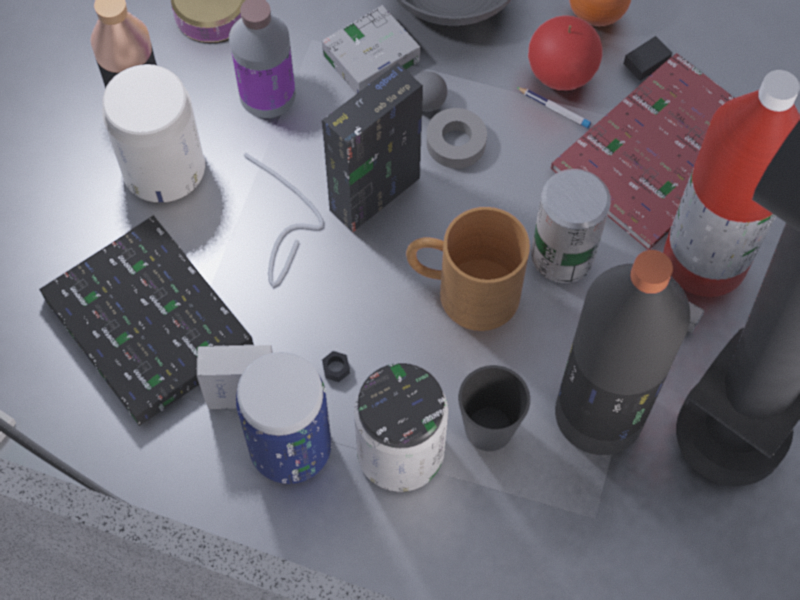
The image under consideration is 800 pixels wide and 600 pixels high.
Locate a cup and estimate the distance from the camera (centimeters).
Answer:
(493, 406), 135.5 centimeters

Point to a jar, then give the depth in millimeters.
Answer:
(284, 417), 1204 millimeters

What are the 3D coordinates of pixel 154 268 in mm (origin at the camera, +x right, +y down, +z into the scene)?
(-247, -32, 1400)

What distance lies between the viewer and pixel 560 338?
1395 millimetres

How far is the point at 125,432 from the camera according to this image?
1350 millimetres

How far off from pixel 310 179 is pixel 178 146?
0.519 feet

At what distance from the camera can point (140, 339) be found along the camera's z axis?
136.6 cm

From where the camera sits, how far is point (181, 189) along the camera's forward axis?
1.446m

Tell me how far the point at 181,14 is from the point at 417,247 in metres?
0.410

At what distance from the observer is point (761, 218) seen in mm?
1275

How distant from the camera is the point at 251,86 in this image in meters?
1.458

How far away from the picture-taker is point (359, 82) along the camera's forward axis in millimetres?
1495

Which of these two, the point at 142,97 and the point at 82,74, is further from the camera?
the point at 82,74

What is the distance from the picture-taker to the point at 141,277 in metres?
1.395

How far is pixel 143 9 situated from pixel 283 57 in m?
0.235

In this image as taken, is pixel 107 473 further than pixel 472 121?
No

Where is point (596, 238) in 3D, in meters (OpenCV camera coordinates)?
(0.191, -0.060, 1.351)

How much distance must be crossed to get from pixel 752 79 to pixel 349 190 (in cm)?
48.7

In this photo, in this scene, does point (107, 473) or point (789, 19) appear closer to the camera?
point (107, 473)
